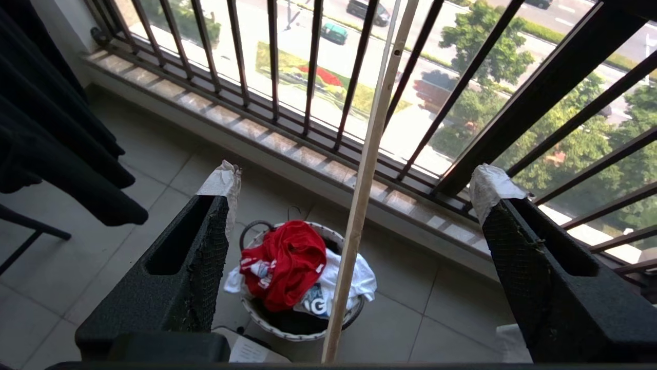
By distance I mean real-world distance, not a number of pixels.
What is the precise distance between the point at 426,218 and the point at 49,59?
3.736 ft

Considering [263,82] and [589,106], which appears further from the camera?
[263,82]

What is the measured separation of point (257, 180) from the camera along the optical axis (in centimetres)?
147.2

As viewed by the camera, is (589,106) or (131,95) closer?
(589,106)

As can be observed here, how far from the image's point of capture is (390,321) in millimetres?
1286

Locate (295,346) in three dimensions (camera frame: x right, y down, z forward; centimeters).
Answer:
(-12.1, 58.7, 122.2)

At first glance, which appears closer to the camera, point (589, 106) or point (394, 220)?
point (589, 106)

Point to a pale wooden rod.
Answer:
[359,205]

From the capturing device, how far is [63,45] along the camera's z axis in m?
1.328

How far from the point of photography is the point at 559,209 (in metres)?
0.998

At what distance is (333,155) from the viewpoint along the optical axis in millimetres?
1223

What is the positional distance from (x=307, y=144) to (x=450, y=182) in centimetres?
52.0

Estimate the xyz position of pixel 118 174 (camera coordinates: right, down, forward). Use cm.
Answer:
(-52.0, -2.9, 82.3)

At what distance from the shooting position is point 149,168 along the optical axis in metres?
1.461

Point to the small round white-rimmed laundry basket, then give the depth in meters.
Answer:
(303, 334), 0.966 meters

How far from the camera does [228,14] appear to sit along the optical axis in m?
0.944

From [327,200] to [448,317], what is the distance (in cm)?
66.4

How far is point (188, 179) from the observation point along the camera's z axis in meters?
1.454

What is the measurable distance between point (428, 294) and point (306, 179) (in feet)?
2.186
